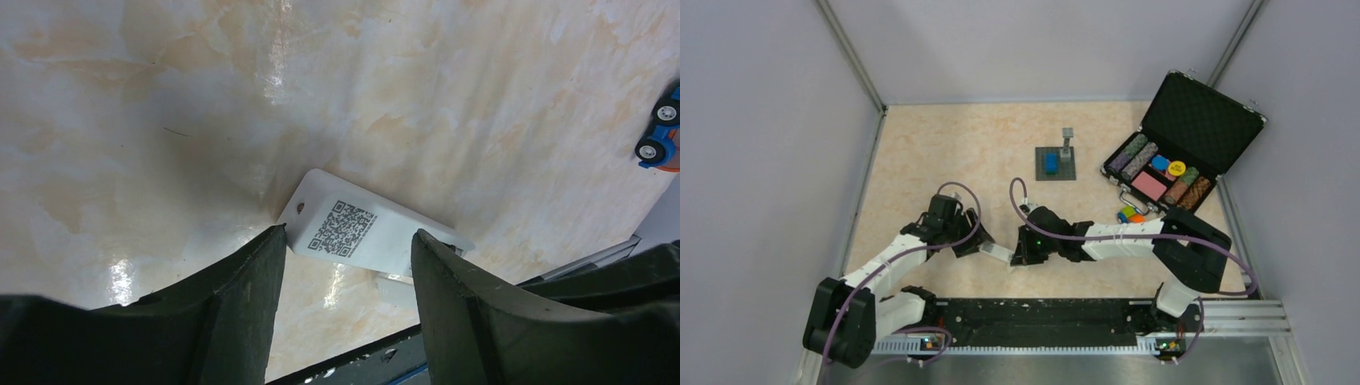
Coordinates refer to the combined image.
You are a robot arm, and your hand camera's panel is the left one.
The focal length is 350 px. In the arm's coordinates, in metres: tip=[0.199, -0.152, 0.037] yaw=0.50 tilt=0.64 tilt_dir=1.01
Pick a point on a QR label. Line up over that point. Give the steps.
QR label: at (342, 228)
Going straight down, the gripper lands at: (337, 228)
Offset right in the image ≈ 0.003 m
Offset up in the image ≈ -0.001 m
Image right, in the arm's axes = (cos(yaw), sin(yaw)) = (cos(0.50), sin(0.50)) = (0.878, 0.479)
Image up, in the arm's axes = (-sin(yaw), cos(yaw)) = (-0.479, 0.878)
Move = offset right * image right + offset up * image up = 0.003 * (0.878, 0.479) + (-0.001) * (-0.479, 0.878) = (0.003, 0.001) m
Goal = tip + move = (0.199, -0.152) + (0.003, 0.001) = (0.202, -0.151) m
Distance to move = sqrt(0.003^2 + 0.001^2) = 0.003 m
Lined up to begin with (within 0.02 m)? 0.003 < 0.02, so yes
